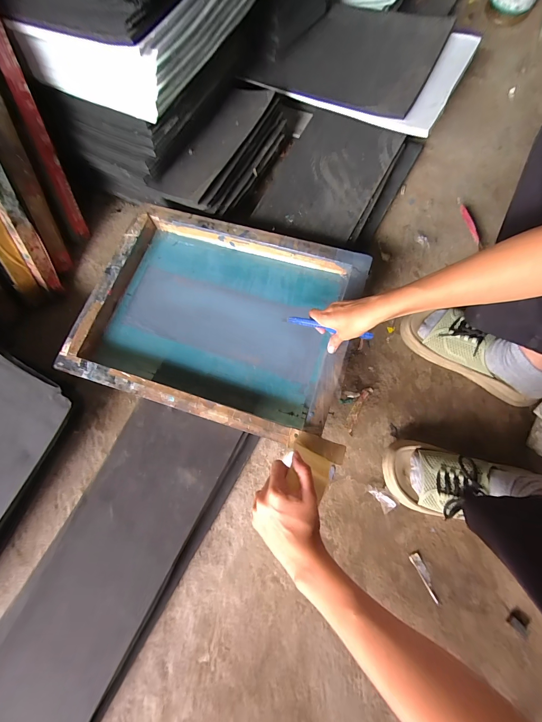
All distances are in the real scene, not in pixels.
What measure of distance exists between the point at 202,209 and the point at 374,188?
13.59 inches

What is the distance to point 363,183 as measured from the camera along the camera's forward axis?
605 mm

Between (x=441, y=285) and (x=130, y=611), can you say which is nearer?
(x=441, y=285)

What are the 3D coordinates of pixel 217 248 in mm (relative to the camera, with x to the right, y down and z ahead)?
(-105, -222, 589)

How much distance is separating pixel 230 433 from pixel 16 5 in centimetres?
69.3

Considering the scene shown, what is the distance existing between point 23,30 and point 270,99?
402 millimetres

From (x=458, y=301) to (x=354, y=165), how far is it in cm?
44.5

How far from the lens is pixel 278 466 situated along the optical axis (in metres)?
0.36

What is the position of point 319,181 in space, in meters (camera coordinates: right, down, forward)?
(0.099, -0.368, 0.613)

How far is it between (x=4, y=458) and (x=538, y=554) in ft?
2.24

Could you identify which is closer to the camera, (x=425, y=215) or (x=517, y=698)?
(x=517, y=698)

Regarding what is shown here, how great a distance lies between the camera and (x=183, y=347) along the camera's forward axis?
0.54 meters

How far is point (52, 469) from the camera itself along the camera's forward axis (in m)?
0.55

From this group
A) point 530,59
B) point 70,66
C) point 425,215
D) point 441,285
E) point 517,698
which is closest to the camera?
point 441,285

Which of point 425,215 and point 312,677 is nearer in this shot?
point 312,677

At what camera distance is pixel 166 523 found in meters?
0.46

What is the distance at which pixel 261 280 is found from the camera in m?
0.57

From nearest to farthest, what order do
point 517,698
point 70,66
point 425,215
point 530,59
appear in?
1. point 517,698
2. point 70,66
3. point 425,215
4. point 530,59

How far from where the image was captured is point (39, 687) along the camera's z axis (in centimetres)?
41.5

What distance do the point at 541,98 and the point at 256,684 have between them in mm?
1292

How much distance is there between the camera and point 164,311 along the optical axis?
56.1 centimetres

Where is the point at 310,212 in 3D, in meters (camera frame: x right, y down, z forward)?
(0.078, -0.292, 0.589)

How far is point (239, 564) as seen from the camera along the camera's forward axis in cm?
49.6
